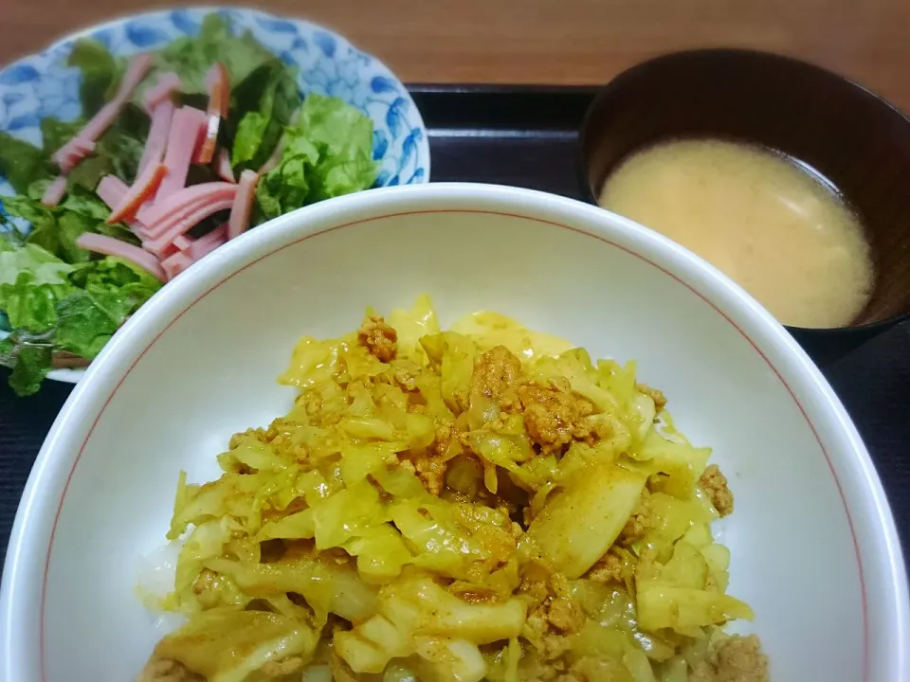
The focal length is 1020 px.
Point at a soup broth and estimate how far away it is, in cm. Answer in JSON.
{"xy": [752, 224], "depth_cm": 33.7}
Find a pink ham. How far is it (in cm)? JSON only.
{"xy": [103, 116], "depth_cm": 34.8}
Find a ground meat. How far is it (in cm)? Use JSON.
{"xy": [554, 415], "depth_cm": 24.3}
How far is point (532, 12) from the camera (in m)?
0.412
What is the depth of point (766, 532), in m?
0.254
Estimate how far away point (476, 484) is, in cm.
24.7
